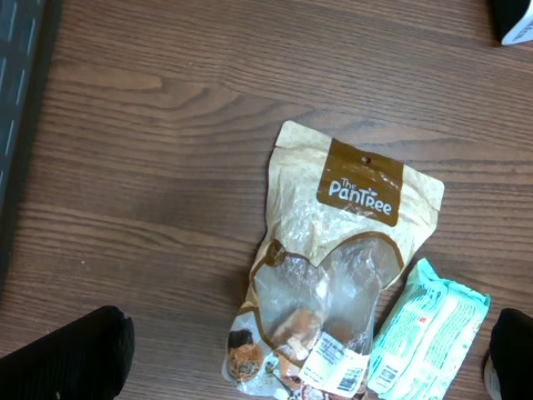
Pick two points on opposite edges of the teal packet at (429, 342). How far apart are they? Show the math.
Actual span ≈ 7.3 cm
Edge pixels: (386, 320), (462, 359)
Span in the image = √((462 − 386)² + (359 − 320)²) = 85 px
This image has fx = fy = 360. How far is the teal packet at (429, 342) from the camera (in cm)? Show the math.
Depth = focal length × actual span ÷ span in the image = 360 × 7.3 ÷ 85 = 30.9 cm
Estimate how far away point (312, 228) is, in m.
0.28
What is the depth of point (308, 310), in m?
0.29
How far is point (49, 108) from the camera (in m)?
0.30
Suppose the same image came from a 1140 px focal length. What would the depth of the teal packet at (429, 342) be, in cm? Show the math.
Depth = focal length × actual span ÷ span in the image = 1140 × 7.3 ÷ 85 = 97.9 cm
